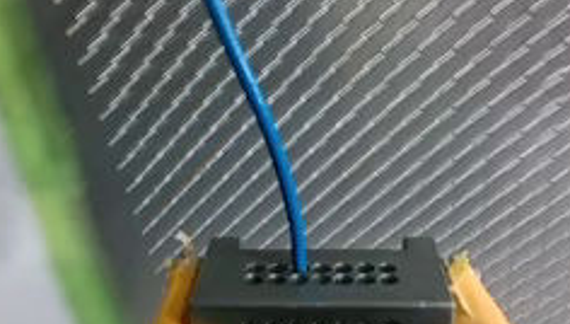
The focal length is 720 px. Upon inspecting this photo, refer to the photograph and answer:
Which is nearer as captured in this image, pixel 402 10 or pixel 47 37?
pixel 402 10

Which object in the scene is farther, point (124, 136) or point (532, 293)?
point (532, 293)

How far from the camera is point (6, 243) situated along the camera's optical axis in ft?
1.810

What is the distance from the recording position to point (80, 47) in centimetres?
43.7

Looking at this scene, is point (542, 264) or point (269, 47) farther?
point (542, 264)

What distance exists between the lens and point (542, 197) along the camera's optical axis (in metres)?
0.469

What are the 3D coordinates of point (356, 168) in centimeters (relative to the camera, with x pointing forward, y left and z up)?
(47.1, -4.6, -0.4)

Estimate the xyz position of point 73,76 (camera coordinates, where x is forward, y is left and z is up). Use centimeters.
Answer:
(45.0, 12.9, 5.2)

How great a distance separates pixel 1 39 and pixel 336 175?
22.0cm

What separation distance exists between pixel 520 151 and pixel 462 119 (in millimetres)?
44

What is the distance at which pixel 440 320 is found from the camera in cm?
11.0

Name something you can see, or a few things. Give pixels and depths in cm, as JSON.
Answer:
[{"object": "dark connector", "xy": [322, 298], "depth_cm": 11.2}]

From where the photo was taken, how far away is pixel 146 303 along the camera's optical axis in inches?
22.67

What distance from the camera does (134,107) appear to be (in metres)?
0.460

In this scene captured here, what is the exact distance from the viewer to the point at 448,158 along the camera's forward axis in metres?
0.458

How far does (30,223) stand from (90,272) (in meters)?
0.059

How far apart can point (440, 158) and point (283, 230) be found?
12.4 cm

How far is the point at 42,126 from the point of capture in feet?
1.564
